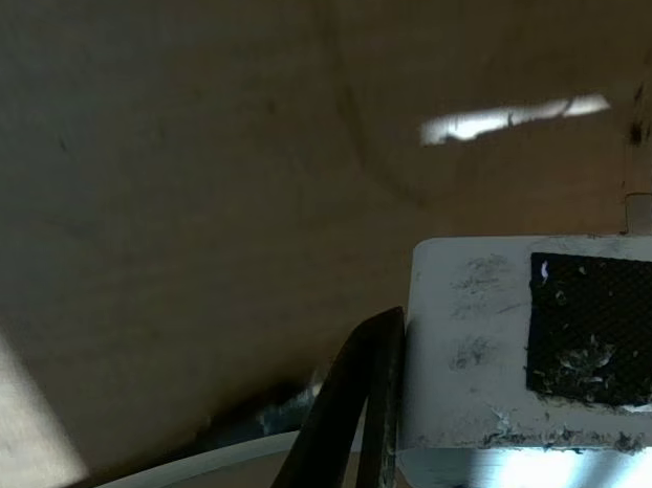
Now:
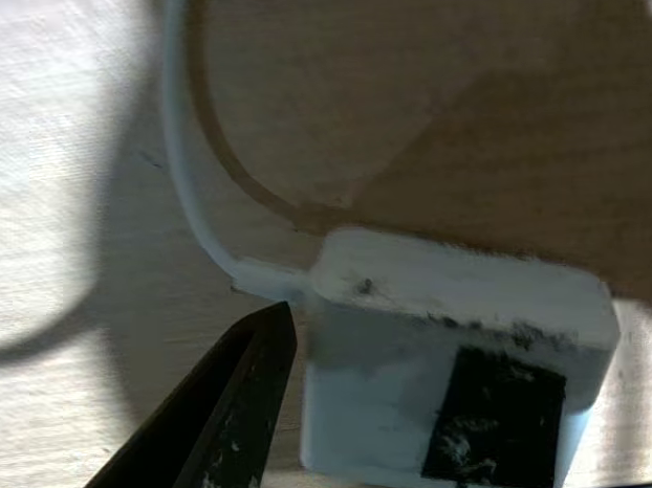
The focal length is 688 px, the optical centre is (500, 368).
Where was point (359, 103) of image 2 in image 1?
out of view
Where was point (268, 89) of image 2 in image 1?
out of view
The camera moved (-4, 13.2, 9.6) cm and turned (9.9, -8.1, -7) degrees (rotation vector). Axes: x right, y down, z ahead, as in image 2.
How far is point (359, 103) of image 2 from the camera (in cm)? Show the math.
Match in image 1: out of view, so can't triangulate
Depth ≈ 14.2 cm
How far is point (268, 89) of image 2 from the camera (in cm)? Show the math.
Match in image 1: out of view, so can't triangulate
Depth ≈ 14.0 cm
